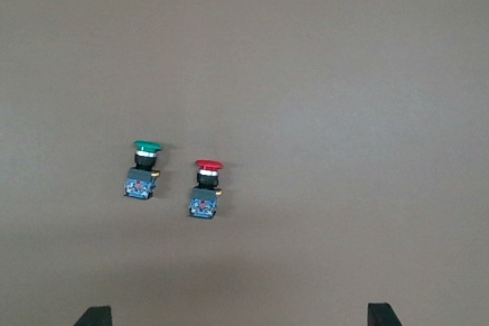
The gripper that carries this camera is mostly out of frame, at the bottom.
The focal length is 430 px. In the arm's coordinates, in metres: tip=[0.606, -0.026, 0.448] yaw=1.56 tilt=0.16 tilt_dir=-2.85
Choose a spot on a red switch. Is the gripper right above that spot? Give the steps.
Red switch: at (206, 187)
Where the gripper would land: (274, 206)
Gap right in the picture ≈ -0.092 m
Gap up in the picture ≈ 0.028 m
Picture right, in the arm's axes = (cos(yaw), sin(yaw)) = (cos(1.56), sin(1.56)) = (0.011, 1.000)
Picture up, in the arm's axes = (-sin(yaw), cos(yaw)) = (-1.000, 0.011)
Move = gap right * picture right + gap up * picture up = -0.092 * (0.011, 1.000) + 0.028 * (-1.000, 0.011) = (-0.029, -0.092) m
Target = tip + move = (0.606, -0.026) + (-0.029, -0.092) = (0.577, -0.118) m
Length of the move = sqrt((-0.029)^2 + (-0.092)^2) = 0.096 m
Lined up (within 0.02 m)? 0.096 >= 0.02, so no
